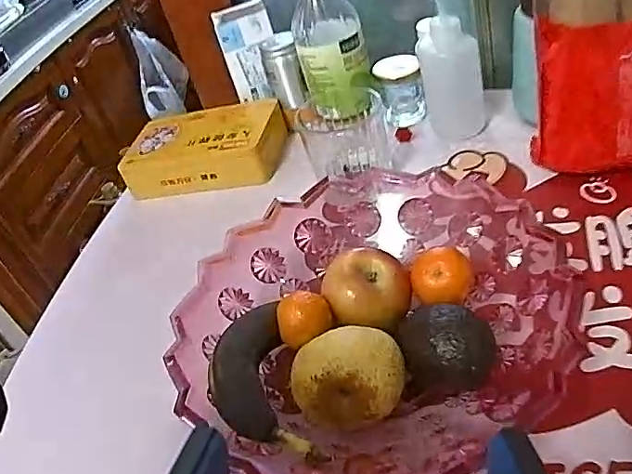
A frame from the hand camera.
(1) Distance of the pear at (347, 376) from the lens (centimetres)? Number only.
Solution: 33.6
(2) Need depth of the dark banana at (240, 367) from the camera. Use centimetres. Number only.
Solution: 35.5
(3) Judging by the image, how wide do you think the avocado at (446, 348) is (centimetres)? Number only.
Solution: 5.8
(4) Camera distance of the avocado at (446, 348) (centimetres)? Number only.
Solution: 34.6
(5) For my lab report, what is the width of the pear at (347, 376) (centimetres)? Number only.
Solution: 7.3
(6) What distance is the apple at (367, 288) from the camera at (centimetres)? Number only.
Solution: 39.1
